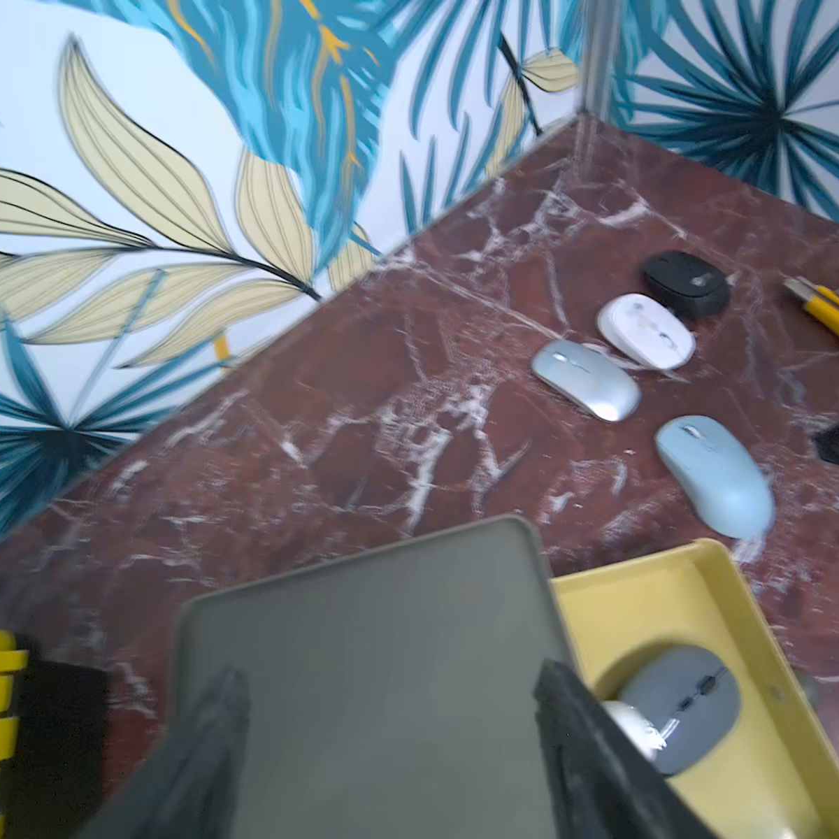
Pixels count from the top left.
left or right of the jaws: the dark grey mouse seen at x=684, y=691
Right
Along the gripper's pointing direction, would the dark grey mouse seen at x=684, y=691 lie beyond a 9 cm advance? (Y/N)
Y
